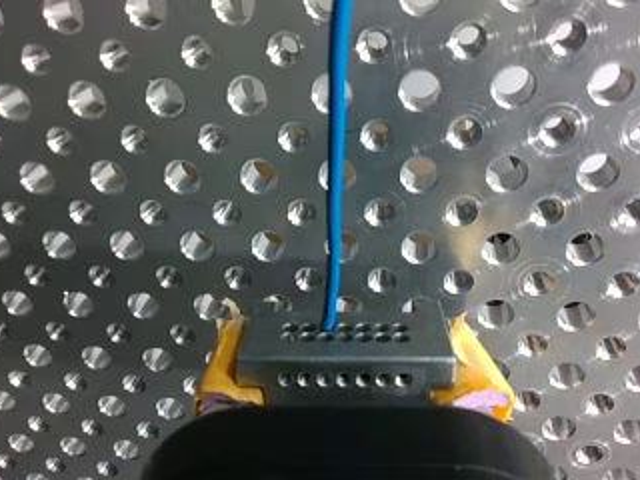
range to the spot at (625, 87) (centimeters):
12.8
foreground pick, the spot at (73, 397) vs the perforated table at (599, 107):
perforated table at (599, 107)
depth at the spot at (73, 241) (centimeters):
17.0
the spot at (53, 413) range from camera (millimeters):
205
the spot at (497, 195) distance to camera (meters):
0.144
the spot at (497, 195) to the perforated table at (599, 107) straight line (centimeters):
2.9
